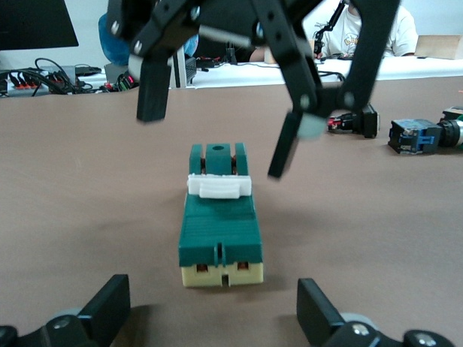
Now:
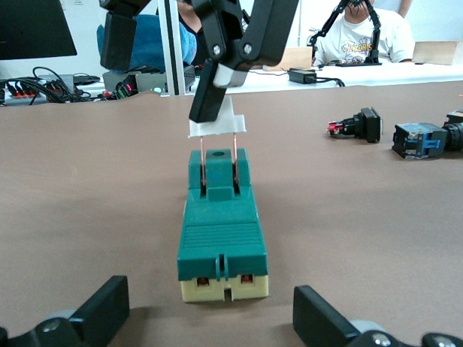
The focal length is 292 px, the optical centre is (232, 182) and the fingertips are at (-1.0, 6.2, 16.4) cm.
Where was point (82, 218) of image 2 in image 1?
[87, 208]
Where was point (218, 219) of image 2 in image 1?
[217, 210]
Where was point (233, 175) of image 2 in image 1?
[232, 168]
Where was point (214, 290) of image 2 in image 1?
[212, 276]
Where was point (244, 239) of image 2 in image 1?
[241, 229]
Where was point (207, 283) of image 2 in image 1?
[205, 269]
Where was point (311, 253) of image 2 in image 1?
[305, 243]
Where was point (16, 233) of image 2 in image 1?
[24, 223]
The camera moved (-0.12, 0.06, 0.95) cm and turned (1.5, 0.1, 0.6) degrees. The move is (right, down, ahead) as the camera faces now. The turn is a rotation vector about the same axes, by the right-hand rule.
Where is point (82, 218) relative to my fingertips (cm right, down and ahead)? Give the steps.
Same point in image 1: (87, 208)
Lens distortion: small
With the camera's turn undone = (87, 208) rotated by (-1.5, -0.1, -0.6) degrees = (86, 217)
Disparity in x = 86 - 82 = 4 px, too small to triangulate
Estimated depth ~ 22.5 cm
Right of the camera = (x - centre x) * depth / focal length = (82 - 232) * 22.5 / 292 = -11.6 cm
Down from the camera = (y - centre y) * depth / focal length = (218 - 182) * 22.5 / 292 = 2.8 cm
Offset = (right, down, depth) - fingertips = (-11.6, 2.8, 22.5) - (-1.0, 6.2, 16.4) = (-10.6, -3.4, 6.1) cm
Would closing now pinch that exact spot? no
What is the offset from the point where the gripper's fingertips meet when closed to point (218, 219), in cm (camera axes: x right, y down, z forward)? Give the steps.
Same point in image 1: (217, 210)
Lens distortion: small
With the camera's turn undone = (217, 210) rotated by (-1.5, -0.1, -0.6) degrees = (217, 218)
Disparity in x = 217 - 218 = -1 px, too small to triangulate
Estimated depth ~ 16.2 cm
Right of the camera = (x - centre x) * depth / focal length = (218 - 232) * 16.2 / 292 = -0.8 cm
Down from the camera = (y - centre y) * depth / focal length = (219 - 182) * 16.2 / 292 = 2.1 cm
Offset = (right, down, depth) - fingertips = (-0.8, 2.1, 16.2) - (-1.0, 6.2, 16.4) = (0.2, -4.1, -0.2) cm
Would closing now pinch that exact spot? no
